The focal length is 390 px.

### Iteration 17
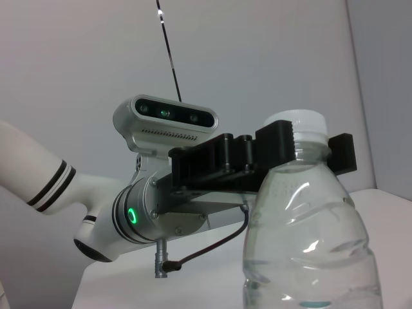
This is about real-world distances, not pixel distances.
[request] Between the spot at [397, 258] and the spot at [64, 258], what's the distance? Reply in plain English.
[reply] Straight-line distance, the spot at [397, 258] to the spot at [64, 258]: 22.1 inches.

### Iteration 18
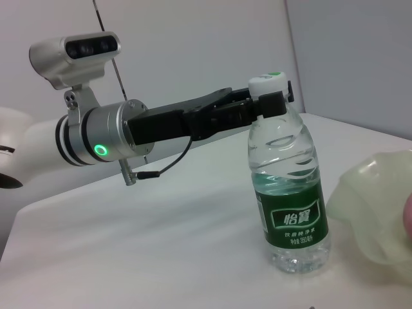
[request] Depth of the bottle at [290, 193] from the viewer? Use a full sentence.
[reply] From where the picture was taken, the bottle at [290, 193] is about 12.6 inches away.
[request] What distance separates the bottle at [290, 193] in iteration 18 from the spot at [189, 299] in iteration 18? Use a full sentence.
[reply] Taking depth into account, the bottle at [290, 193] in iteration 18 and the spot at [189, 299] in iteration 18 are 5.2 inches apart.

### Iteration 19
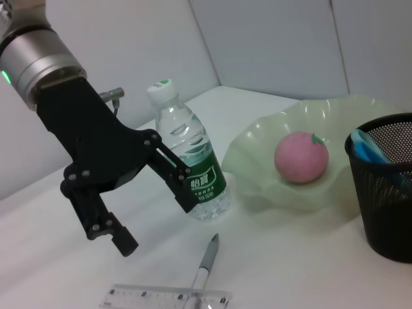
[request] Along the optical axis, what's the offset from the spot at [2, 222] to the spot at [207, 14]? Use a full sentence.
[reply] Along the optical axis, the spot at [207, 14] is offset behind the spot at [2, 222] by 5.3 inches.
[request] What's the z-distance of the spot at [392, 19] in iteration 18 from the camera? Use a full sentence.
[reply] The spot at [392, 19] in iteration 18 appears at a camera distance of 21.3 inches.
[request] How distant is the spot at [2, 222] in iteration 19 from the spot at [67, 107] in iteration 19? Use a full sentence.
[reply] As the crow flies, the spot at [67, 107] in iteration 19 to the spot at [2, 222] in iteration 19 is 19.5 inches.
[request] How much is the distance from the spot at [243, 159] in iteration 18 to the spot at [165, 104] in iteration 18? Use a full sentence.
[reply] In the real scene, the spot at [243, 159] in iteration 18 and the spot at [165, 104] in iteration 18 are separated by 8.2 inches, point to point.
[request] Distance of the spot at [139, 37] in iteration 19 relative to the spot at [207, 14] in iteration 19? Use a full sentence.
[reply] Measured point to point, the spot at [207, 14] in iteration 19 and the spot at [139, 37] in iteration 19 are 6.0 inches apart.
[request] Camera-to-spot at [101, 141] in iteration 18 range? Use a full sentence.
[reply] The spot at [101, 141] in iteration 18 appears at a camera distance of 14.5 inches.
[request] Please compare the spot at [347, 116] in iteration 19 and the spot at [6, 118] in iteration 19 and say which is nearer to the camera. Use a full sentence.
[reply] Between the spot at [347, 116] in iteration 19 and the spot at [6, 118] in iteration 19, the one more in the foreground is the spot at [347, 116] in iteration 19.
